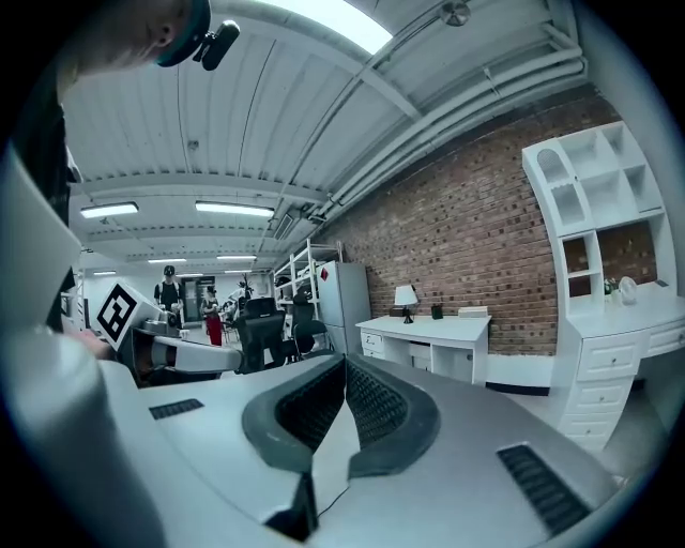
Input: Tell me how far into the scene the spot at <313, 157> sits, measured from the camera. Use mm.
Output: 1822 mm
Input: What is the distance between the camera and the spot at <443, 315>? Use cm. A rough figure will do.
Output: 148 cm
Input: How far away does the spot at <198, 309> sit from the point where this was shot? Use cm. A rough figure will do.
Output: 387 cm
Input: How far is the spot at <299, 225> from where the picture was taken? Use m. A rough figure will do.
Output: 3.13 m
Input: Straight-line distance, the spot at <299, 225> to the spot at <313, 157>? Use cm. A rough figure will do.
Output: 151 cm
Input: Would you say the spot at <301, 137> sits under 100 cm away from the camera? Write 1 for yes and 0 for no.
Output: 0
